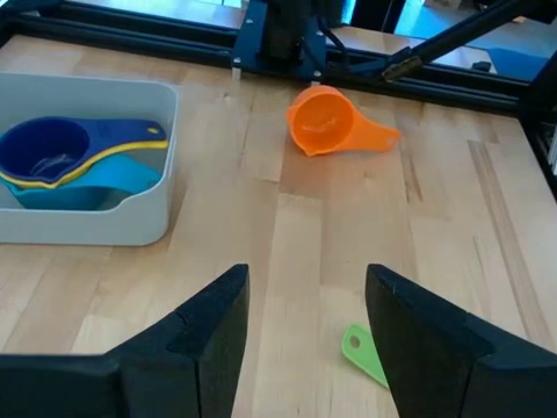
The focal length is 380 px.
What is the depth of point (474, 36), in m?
0.450
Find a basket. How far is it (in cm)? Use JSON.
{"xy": [37, 221], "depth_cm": 29.6}
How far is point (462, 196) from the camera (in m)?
0.428
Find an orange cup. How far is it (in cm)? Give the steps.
Location: (328, 120)
Endpoints: (322, 155), (355, 107)
Size in pixels = √((355 - 322)² + (155 - 107)²) = 58 px
Physical size ≈ 6.4 cm
Depth = focal length · physical size / size in pixels = 380 · 6.4 / 58 = 41.9 cm
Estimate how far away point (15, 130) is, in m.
0.318
